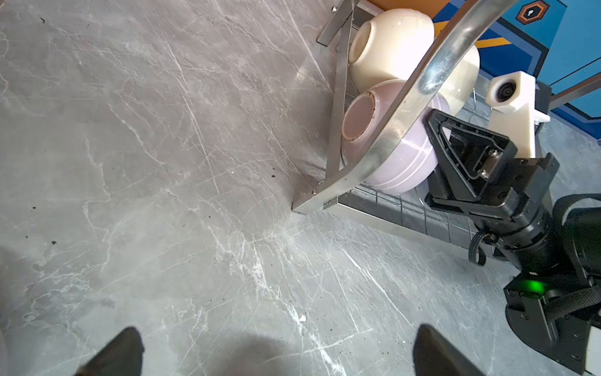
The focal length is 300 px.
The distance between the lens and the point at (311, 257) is 35.6 centimetres.
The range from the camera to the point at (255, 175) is 35.4 centimetres.
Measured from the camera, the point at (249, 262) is 32.3 centimetres away.
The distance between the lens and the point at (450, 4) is 56.4 centimetres.
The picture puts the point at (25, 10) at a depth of 29.2 centimetres.
